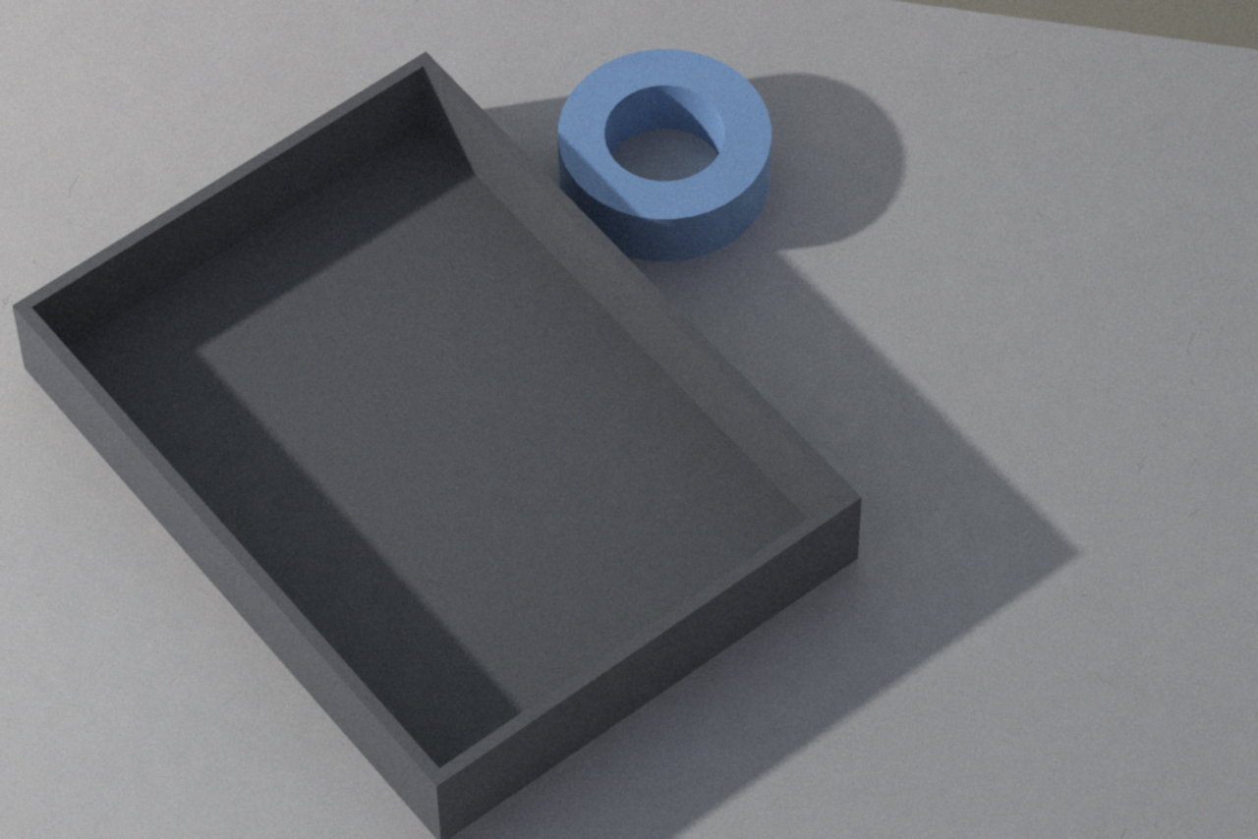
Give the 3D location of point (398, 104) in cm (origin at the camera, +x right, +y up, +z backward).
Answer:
(-6.1, 8.4, -127.8)

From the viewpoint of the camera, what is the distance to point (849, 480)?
1233mm

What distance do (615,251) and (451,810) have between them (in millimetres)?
162

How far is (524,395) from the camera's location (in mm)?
1245

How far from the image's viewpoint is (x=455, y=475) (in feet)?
4.040

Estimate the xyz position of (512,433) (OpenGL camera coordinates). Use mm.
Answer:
(-30, -4, -1239)

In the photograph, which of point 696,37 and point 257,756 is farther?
point 696,37

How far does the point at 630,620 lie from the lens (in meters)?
1.207

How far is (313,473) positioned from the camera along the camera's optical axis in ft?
4.042

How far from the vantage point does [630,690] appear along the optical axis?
1.185 metres

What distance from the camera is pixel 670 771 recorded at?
1.186m

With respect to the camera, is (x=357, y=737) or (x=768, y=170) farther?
(x=768, y=170)

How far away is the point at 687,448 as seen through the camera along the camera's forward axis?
123.6 centimetres

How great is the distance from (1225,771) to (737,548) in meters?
0.136

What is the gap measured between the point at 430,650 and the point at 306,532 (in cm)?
4.8

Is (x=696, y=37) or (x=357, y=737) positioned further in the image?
(x=696, y=37)

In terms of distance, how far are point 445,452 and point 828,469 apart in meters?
0.103

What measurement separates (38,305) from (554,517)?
14.4 cm

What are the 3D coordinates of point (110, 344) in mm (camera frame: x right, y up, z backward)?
(-136, 20, -1255)

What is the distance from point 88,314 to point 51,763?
0.422 feet

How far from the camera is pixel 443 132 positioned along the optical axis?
128.7 cm
